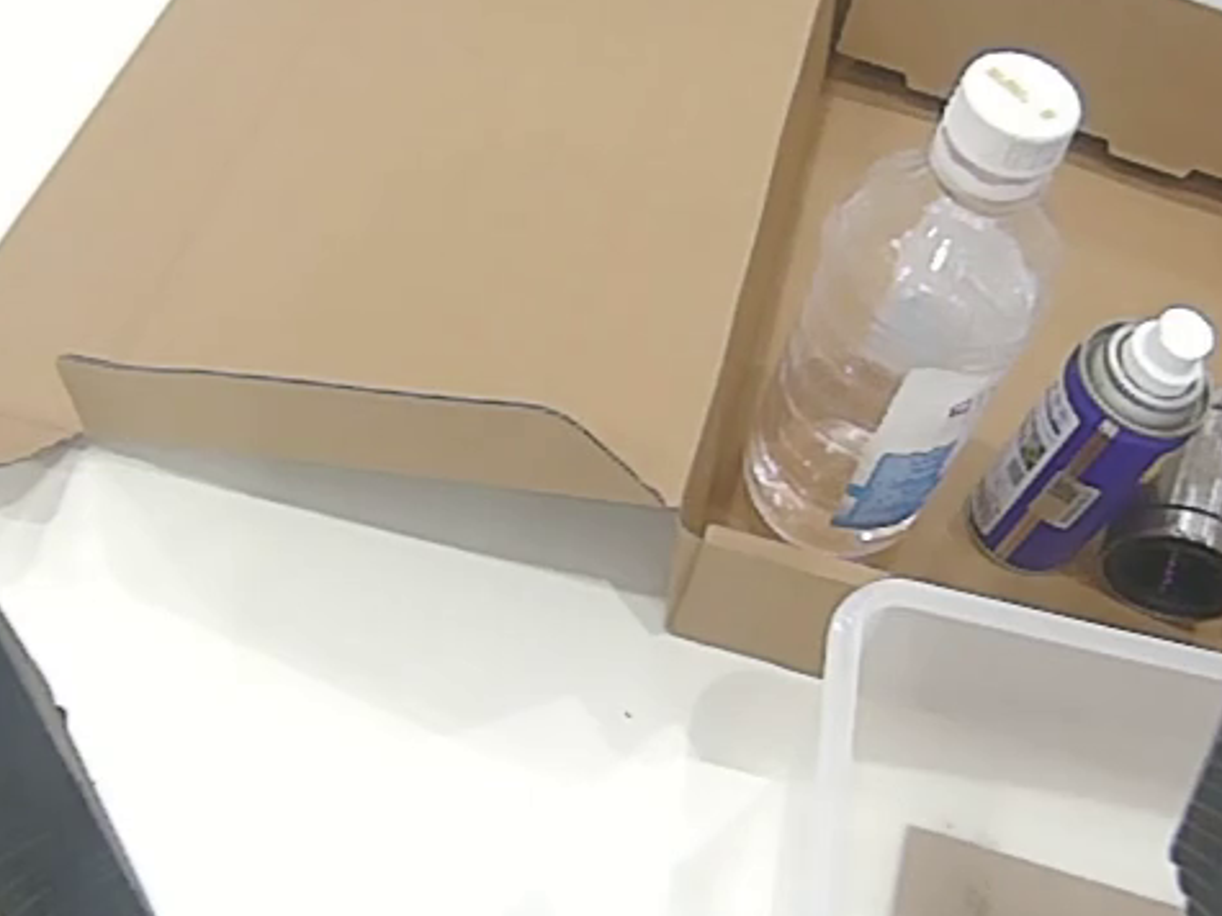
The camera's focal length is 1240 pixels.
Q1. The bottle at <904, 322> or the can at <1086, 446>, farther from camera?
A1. the can

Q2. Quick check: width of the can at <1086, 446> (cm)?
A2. approx. 4.0 cm

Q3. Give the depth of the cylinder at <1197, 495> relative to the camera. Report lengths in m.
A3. approx. 0.413 m

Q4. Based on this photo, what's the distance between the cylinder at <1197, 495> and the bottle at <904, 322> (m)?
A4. approx. 0.151 m

